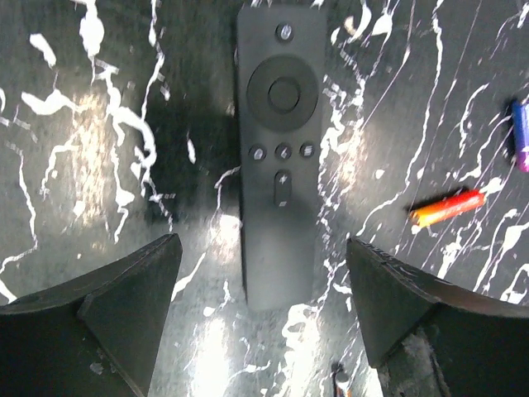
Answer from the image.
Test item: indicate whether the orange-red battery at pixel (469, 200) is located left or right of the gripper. To grasp the orange-red battery at pixel (469, 200), the jaws have to slide right.
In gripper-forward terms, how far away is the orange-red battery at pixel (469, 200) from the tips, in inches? Measured along the approach axis, the fingertips are short of the orange-red battery at pixel (469, 200) by 1.7 inches.
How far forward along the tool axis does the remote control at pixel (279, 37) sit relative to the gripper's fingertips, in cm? The remaining forward travel before the fingers are even with the remote control at pixel (279, 37) is 5.4 centimeters.
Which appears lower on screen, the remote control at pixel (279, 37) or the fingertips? In the camera image, the fingertips appear lower than the remote control at pixel (279, 37).
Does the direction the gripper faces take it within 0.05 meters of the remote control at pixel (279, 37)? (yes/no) No.
